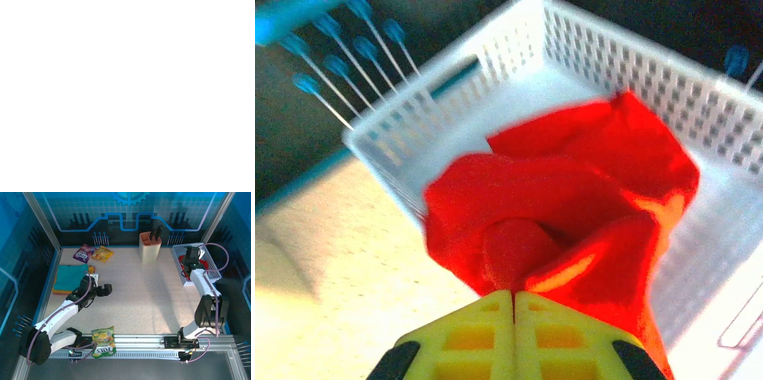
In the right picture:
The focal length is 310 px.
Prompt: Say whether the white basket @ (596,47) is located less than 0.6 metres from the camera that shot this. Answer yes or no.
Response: yes

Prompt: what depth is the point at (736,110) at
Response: I'd say 241 millimetres.

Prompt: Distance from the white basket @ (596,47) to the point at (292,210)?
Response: About 387 millimetres.

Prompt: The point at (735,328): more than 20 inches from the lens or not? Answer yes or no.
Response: no

